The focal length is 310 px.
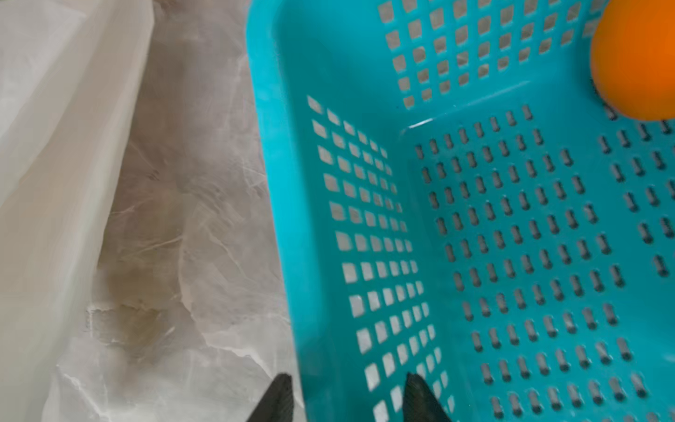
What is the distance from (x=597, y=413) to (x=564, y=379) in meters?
0.018

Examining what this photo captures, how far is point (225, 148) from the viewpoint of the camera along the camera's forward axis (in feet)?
0.801

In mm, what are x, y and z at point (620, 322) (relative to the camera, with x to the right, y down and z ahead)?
(136, 50, 146)

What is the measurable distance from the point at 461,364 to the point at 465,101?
0.138 meters

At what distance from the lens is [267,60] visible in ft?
0.374

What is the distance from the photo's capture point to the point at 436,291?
0.568 feet

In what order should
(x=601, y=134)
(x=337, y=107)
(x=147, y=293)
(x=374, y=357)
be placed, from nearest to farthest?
(x=374, y=357), (x=337, y=107), (x=601, y=134), (x=147, y=293)

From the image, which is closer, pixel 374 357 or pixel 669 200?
pixel 374 357

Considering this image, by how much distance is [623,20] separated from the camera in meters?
0.127

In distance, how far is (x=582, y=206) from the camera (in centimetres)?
15.9

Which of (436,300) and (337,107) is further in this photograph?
(436,300)

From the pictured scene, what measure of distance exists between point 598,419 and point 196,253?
250 mm

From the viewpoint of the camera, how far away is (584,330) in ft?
0.493

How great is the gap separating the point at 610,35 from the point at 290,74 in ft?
0.454

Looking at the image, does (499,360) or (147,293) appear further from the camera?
(147,293)

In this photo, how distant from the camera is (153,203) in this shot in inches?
10.14

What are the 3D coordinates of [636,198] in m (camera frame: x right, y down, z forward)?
(0.149, -0.006, 0.152)

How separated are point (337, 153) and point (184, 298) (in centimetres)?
17.0

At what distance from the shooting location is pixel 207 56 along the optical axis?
0.272m

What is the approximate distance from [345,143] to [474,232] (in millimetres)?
90

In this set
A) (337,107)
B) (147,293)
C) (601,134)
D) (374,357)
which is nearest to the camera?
(374,357)

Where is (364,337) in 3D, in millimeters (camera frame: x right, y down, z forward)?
(9, 38, 102)

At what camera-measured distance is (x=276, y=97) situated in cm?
11.0
